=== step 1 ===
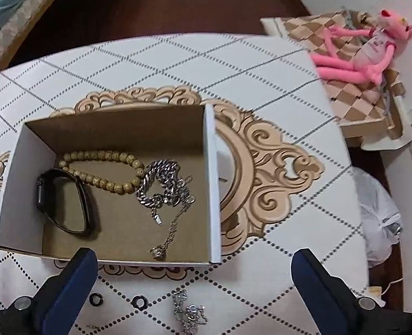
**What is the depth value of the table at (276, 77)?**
30.2 cm

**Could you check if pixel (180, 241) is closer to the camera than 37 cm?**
yes

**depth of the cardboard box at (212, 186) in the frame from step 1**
16.3 cm

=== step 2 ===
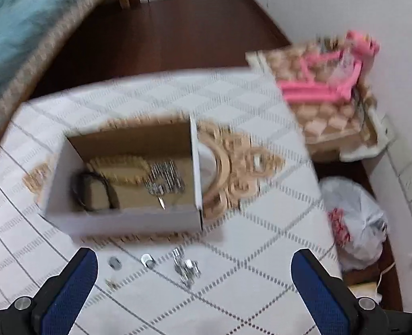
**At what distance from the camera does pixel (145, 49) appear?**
138.4 cm

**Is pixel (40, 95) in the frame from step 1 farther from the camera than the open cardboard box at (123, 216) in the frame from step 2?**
yes

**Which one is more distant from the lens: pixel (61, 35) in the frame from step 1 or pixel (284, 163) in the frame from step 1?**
pixel (61, 35) in the frame from step 1

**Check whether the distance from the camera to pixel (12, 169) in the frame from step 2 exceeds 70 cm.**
no

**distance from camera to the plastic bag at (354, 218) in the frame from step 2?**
56.9 cm

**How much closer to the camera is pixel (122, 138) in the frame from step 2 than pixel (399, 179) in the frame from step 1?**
26.2 cm

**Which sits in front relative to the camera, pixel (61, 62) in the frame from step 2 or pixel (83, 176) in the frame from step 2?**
pixel (83, 176) in the frame from step 2

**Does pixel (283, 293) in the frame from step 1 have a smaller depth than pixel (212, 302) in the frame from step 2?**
yes

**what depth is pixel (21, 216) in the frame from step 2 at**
30.3 cm

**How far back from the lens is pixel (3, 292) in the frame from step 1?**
18.2 cm

